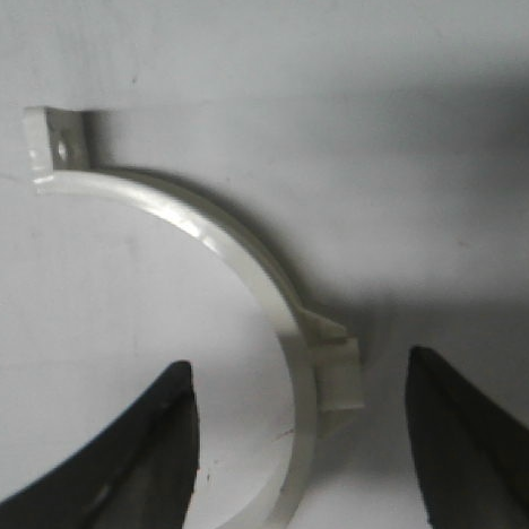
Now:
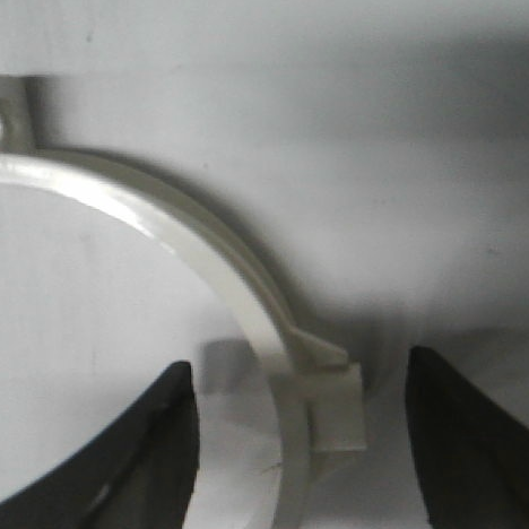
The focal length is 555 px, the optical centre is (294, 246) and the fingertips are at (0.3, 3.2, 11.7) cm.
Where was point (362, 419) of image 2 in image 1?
[360, 382]
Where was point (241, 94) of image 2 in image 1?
[256, 121]
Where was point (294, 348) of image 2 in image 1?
[303, 326]
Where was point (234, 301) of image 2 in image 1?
[256, 289]
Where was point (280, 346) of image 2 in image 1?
[294, 326]
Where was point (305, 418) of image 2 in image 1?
[313, 384]
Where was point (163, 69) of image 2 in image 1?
[193, 103]
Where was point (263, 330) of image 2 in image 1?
[280, 313]
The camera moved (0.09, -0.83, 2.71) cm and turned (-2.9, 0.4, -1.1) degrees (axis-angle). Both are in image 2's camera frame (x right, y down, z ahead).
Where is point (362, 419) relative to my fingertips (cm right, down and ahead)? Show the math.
Same point in image 1: (360, 382)
Lens distortion: small
Corrected for the turn = (360, 382) rotated by (2.9, -0.4, 1.1) degrees = (353, 354)
Parallax in y = 354 - 419 = -65 px
Pixels from centre = 354 - 246 = 108 px
Depth = (focal length × move down - pixels from centre × move ahead) / parallax = (555 × (-0.83) - 108 × 2.71) / (-65) = (-460.65 - 292.68) / (-65) = -753.33 / (-65) = 11.6 cm
Right of the camera = (x - centre x) × depth / focal length = (362 - 294) × 11.6 / 555 = 1.4 cm
Down from the camera = (y - centre y) × depth / focal length = (419 - 246) × 11.6 / 555 = 3.6 cm
Offset = (right, down, depth) - fingertips = (1.4, 3.6, 11.6) - (0.3, 3.2, 11.7) = (1.1, 0.4, -0.1) cm
Is that point where the fingertips would close? yes
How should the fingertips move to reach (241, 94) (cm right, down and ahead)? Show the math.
Same point in image 1: (256, 121)
Lens distortion: small
Corrected for the turn = (256, 121) rotated by (2.9, -0.4, 1.1) degrees = (254, 90)
Parallax in x = 254 - 241 = 13 px
Pixels from centre = 254 - 294 = -40 px
Depth = (focal length × move right - pixels from centre × move ahead) / parallax = (555 × 0.09 - (-40) × 2.71) / 13 = (49.95 - (-108.4)) / 13 = 158.35 / 13 = 12.2 cm
Right of the camera = (x - centre x) × depth / focal length = (241 - 294) × 12.2 / 555 = -1.2 cm
Down from the camera = (y - centre y) × depth / focal length = (94 - 246) × 12.2 / 555 = -3.3 cm
Offset = (right, down, depth) - fingertips = (-1.2, -3.3, 12.2) - (0.3, 3.2, 11.7) = (-1.5, -6.5, 0.5) cm
Is that point where the fingertips would close? no
